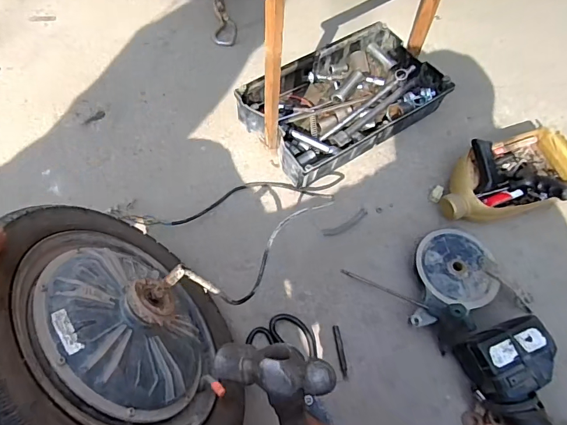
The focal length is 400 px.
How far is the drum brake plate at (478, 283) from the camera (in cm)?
63.2
